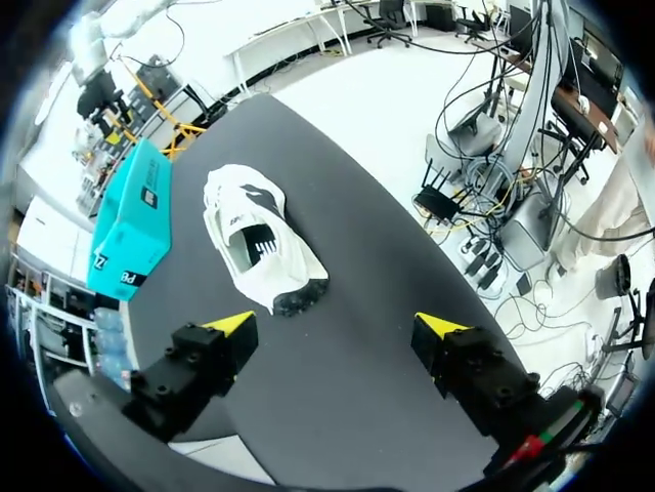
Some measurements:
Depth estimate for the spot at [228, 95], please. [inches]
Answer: Its depth is about 89.0 in.
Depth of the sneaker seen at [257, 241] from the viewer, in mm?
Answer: Close to 287 mm.
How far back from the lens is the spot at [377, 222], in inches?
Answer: Around 11.2 in.
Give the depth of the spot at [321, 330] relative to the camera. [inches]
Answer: Maybe 9.9 in.
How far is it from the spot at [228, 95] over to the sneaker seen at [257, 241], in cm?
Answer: I get 313.9 cm.
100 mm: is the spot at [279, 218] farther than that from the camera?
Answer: Yes.
